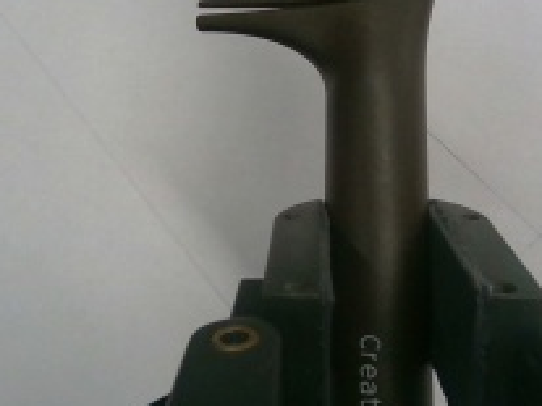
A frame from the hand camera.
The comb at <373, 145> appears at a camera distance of 90 millimetres.
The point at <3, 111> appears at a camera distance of 226 millimetres.
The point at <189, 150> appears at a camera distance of 209 millimetres.
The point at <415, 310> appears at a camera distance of 85 millimetres.
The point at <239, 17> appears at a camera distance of 96 millimetres.
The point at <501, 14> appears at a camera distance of 218 millimetres.
